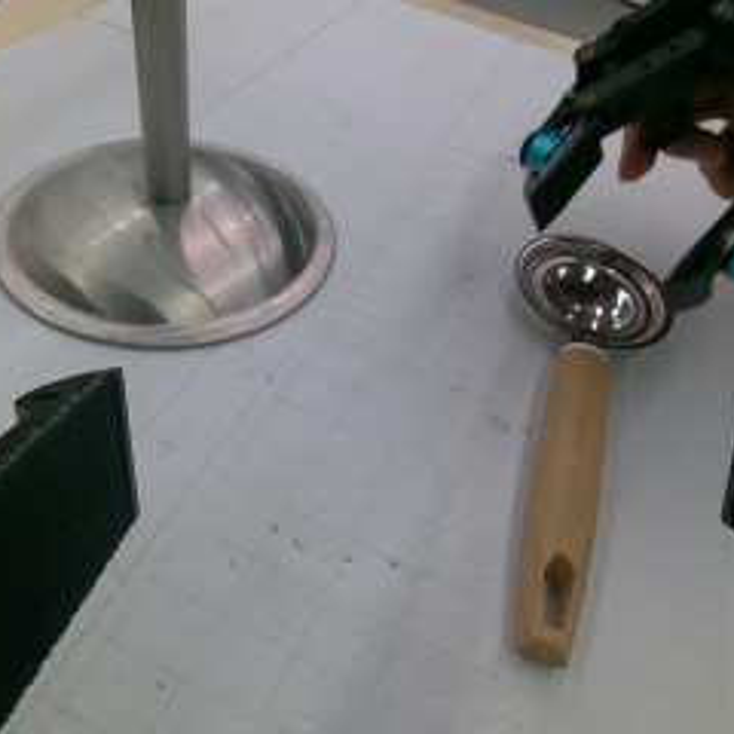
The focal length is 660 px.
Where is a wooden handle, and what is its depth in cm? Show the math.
Location: (573, 429)
Opposite edges: (531, 499), (598, 509)
Span in the image = √((598 - 531)² + (509 - 499)²) = 68 px
True span ≈ 2.2 cm
Distance from the camera = focal length · true span / span in the image = 660 · 2.2 / 68 = 21.4 cm
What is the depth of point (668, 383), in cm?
28.4
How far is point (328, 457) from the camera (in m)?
0.23
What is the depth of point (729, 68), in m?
0.24
